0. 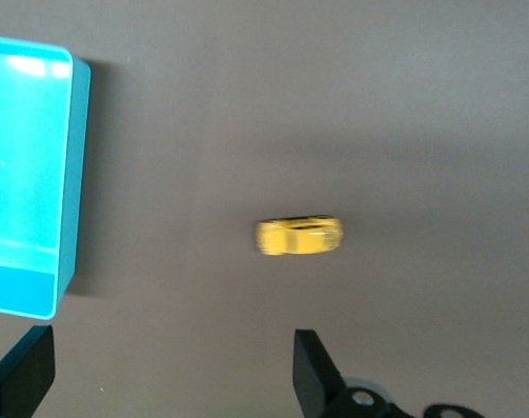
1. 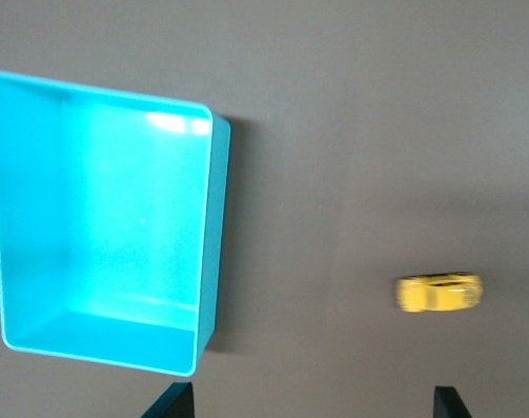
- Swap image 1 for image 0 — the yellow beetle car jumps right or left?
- left
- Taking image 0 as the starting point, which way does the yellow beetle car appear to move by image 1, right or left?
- right
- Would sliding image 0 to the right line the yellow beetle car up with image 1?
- yes
